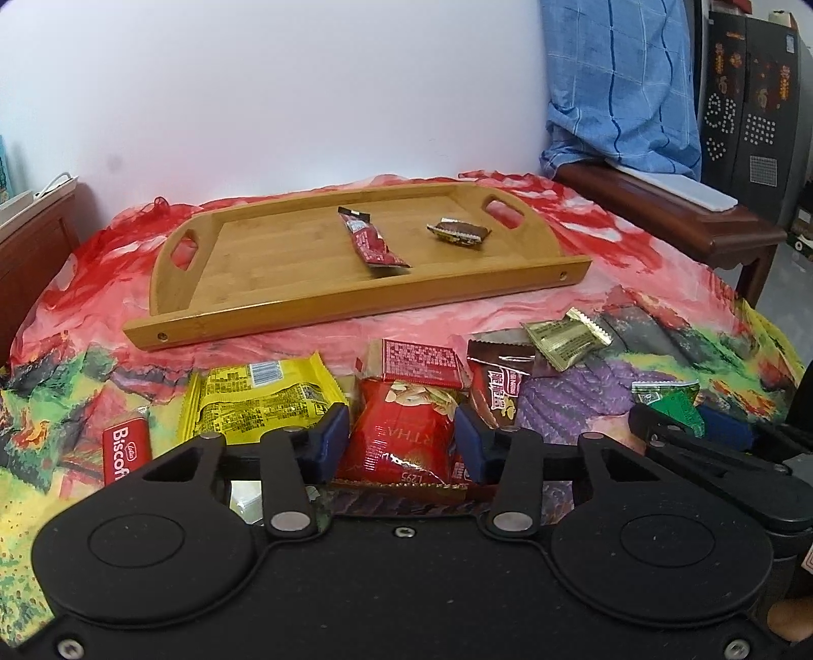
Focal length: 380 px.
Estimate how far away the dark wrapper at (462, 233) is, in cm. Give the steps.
True span ≈ 5.7 cm
Edges: (428, 225), (484, 239)
Span in the image = √((484 − 428)² + (239 − 225)²) = 58 px
Distance = focal length × true span / span in the image = 380 × 5.7 / 58 = 37.3 cm
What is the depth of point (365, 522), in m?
0.06
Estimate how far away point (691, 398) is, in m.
0.19
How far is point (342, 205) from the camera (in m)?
0.46
